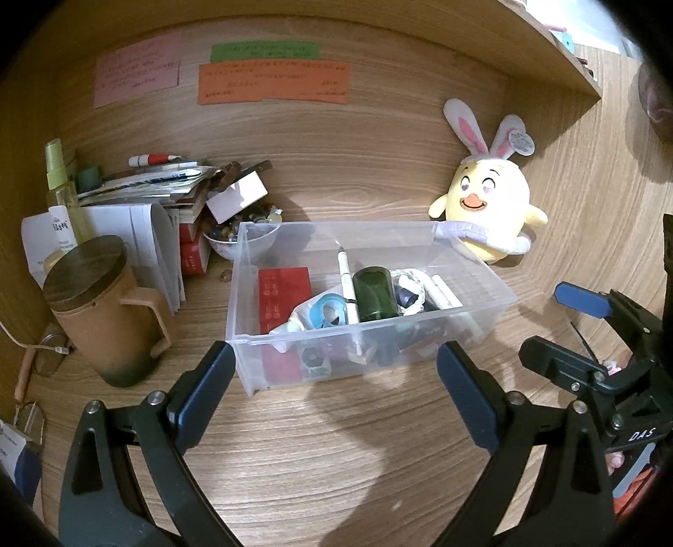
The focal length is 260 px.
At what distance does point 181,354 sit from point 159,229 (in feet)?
0.41

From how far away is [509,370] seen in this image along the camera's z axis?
0.23 metres

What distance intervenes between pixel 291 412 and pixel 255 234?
19.0 centimetres

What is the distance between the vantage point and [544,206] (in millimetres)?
326

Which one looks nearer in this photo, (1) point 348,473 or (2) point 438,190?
(1) point 348,473

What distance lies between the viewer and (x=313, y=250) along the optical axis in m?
0.31

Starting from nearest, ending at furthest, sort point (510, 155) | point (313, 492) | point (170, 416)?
point (170, 416) → point (313, 492) → point (510, 155)

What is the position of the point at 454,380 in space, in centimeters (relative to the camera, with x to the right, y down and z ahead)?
(4.9, 4.5, 9.2)

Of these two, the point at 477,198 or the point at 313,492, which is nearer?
the point at 313,492

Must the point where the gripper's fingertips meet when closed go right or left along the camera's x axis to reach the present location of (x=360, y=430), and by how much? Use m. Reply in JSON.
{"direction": "right", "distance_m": 0.020}

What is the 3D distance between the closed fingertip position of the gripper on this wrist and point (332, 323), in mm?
110

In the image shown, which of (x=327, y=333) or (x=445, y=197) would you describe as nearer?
(x=327, y=333)

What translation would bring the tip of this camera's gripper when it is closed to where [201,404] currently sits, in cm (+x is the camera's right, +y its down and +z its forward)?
(-4.7, 1.2, -5.7)

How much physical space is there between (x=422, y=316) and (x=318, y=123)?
11.72 inches

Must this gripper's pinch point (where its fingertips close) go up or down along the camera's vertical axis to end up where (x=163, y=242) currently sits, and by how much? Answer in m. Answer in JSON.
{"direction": "up", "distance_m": 0.064}

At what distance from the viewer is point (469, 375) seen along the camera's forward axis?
0.269 ft

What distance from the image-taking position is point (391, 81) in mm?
307

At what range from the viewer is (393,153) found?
38.3 cm

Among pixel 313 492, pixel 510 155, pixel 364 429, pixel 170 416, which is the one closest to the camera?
pixel 170 416

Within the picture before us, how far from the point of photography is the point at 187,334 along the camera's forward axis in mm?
234

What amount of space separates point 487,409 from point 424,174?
1.415ft

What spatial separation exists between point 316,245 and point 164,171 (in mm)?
205

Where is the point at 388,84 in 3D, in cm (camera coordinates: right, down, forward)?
(7.8, -28.3, 30.9)

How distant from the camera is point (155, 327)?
7.59 inches

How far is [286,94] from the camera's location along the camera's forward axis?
289 millimetres

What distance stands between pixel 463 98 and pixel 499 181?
17.1 cm

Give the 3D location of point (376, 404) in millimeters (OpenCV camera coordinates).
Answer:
(34, 113, 199)
